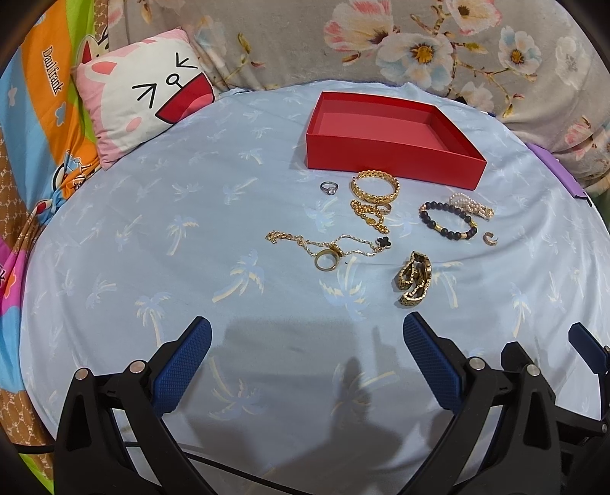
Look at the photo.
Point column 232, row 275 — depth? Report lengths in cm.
Estimated at 19.0 cm.
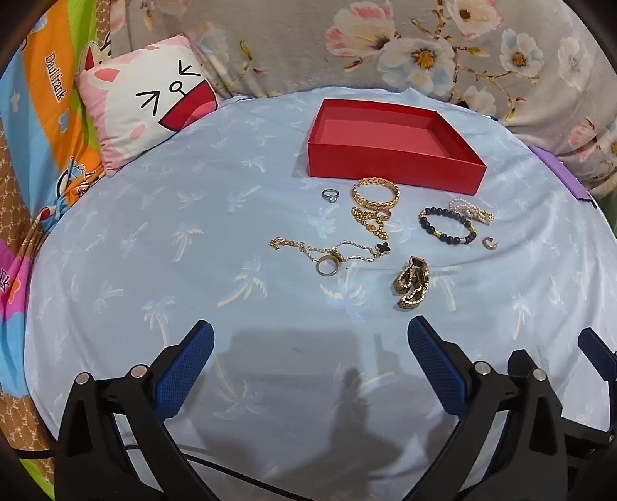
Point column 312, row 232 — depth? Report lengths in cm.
Estimated at 23.4 cm.
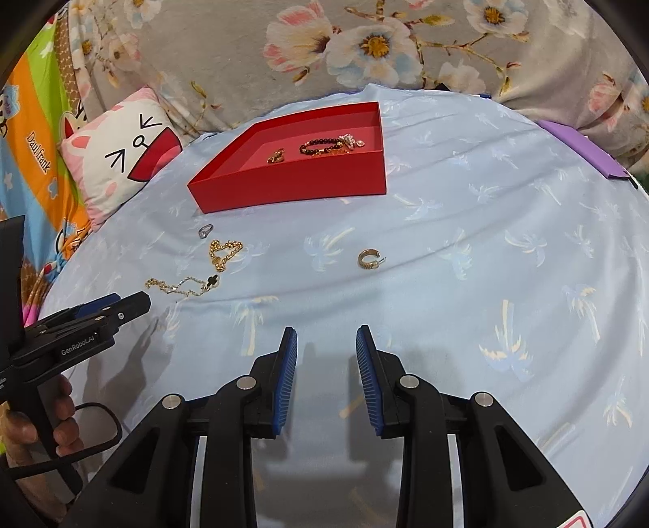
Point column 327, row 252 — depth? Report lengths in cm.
Estimated at 20.7 cm.
